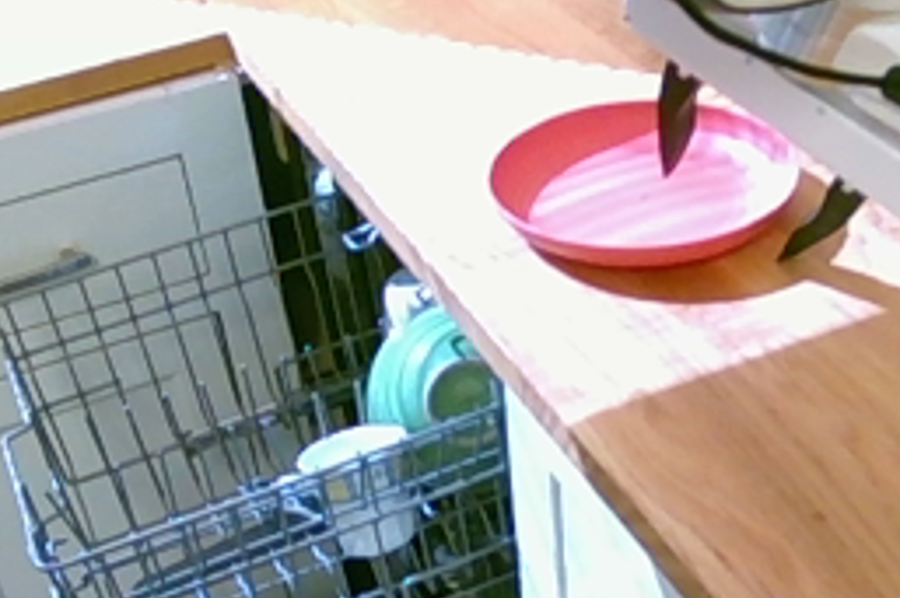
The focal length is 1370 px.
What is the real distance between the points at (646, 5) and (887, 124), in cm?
14.3
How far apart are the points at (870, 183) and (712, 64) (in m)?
0.103
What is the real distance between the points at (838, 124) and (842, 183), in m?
0.045
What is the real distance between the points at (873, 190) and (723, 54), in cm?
10.5
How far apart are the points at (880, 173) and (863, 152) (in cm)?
1.4
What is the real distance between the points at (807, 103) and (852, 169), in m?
0.042
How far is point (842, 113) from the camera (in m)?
0.683
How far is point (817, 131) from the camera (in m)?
0.702
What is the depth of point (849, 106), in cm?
68.0
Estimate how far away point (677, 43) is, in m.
0.725
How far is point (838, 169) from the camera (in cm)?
71.3
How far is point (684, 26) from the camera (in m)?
0.713
